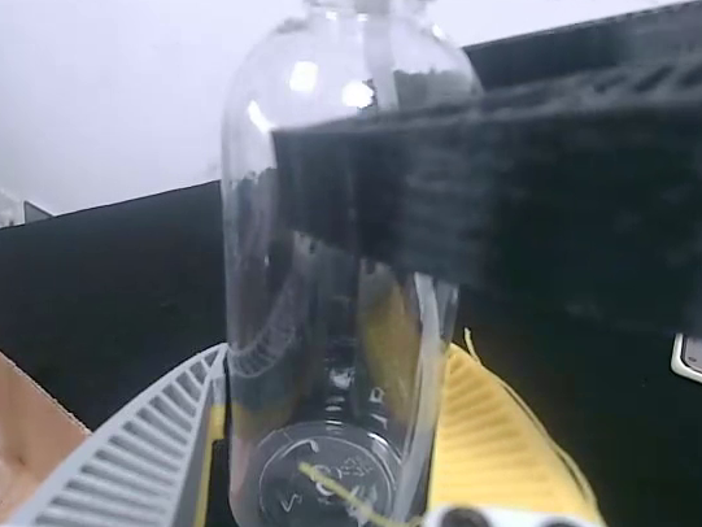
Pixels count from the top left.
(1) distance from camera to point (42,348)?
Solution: 34.2 cm.
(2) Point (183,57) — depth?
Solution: 96.8 cm.
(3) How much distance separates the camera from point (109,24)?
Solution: 102.8 cm.
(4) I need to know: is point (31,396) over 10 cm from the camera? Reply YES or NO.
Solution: YES.
